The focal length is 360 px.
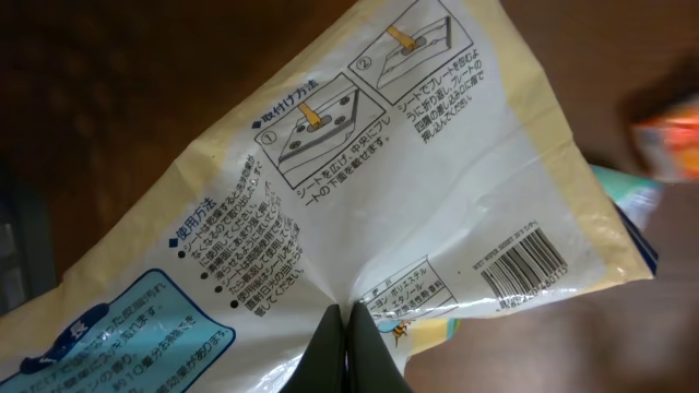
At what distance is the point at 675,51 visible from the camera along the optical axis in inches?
10.64

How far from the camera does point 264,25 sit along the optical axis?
261 mm

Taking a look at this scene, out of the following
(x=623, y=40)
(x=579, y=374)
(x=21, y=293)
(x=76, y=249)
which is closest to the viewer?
(x=21, y=293)

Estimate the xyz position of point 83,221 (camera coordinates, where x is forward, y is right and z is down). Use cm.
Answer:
(28.6, -21.8, 1.9)

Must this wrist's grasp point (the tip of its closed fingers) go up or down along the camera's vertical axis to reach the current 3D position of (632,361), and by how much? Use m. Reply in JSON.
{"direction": "down", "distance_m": 0.117}

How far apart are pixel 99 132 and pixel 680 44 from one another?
0.453 m

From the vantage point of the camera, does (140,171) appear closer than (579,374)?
Yes

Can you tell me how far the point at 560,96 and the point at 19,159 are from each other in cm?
42.7

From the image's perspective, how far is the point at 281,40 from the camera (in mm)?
263

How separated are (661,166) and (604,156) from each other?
0.123ft

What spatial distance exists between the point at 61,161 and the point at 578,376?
18.87 inches

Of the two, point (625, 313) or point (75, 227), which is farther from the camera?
point (625, 313)

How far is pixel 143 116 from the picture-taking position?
0.271 m

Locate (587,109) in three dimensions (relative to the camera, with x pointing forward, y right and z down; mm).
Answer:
(277, 186, -69)

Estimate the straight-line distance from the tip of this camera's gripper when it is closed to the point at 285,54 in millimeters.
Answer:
226

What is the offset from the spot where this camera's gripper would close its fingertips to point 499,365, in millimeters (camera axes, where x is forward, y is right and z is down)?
(222, 135, 118)

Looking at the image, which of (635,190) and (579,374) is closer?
(635,190)

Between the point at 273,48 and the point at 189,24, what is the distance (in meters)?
0.064

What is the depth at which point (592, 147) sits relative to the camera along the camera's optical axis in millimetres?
283

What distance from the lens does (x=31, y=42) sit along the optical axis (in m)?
0.260

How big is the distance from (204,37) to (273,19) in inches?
2.09

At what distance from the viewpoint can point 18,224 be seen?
24.9 centimetres

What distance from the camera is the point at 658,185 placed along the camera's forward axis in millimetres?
289

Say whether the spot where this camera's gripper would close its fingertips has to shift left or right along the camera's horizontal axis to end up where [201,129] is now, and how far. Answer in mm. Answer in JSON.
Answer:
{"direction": "left", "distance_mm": 115}

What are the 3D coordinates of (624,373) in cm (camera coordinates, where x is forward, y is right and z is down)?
(32.2, 25.1, 16.2)

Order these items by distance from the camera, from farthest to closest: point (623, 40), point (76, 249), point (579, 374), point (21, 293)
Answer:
point (579, 374) > point (76, 249) > point (623, 40) > point (21, 293)

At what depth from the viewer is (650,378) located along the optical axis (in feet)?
1.060
